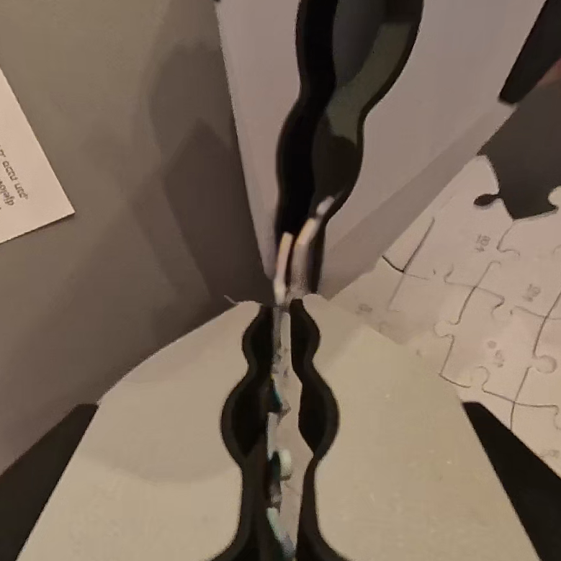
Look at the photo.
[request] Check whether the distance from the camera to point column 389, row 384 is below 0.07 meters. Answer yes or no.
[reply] no
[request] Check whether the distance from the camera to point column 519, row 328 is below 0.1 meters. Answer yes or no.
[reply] no
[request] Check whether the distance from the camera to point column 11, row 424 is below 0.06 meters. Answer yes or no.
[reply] no
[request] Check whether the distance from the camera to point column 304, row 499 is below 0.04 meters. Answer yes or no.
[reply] no
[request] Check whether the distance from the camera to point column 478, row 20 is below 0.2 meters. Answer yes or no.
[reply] yes
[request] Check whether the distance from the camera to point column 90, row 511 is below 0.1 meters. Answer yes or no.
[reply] yes
